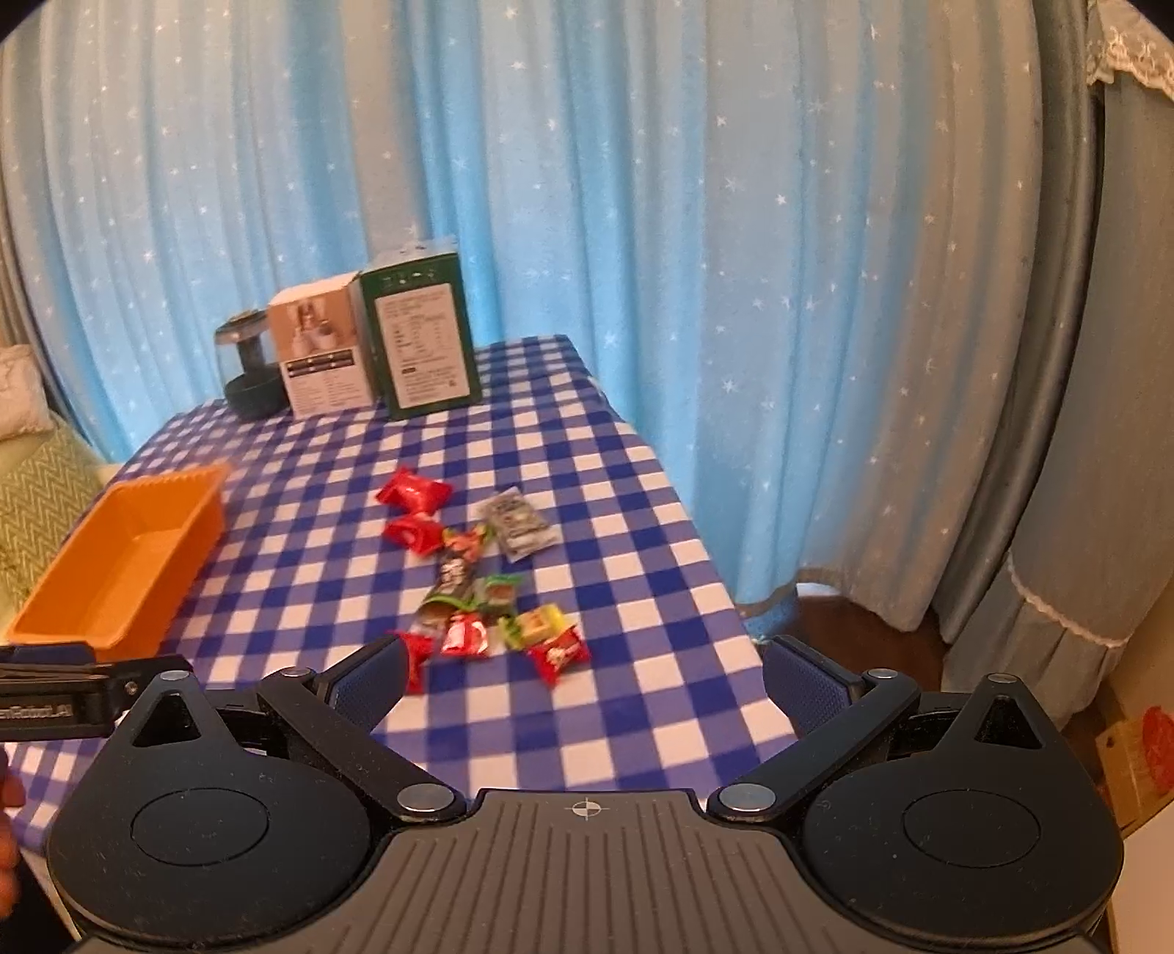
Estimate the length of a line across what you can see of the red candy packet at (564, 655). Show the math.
Actual span ≈ 3.6 cm
Edges: (537, 670), (585, 644)
Apparent span = √((585 − 537)² + (670 − 644)²) = 55 px
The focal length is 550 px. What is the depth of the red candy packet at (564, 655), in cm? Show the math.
Depth = focal length × actual span / apparent span = 550 × 3.6 / 55 = 36.0 cm
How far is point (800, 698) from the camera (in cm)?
10.6
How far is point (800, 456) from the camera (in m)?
1.063
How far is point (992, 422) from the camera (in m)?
0.860
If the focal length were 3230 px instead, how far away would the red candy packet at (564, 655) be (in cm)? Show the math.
Depth = focal length × actual span / apparent span = 3230 × 3.6 / 55 = 211.4 cm
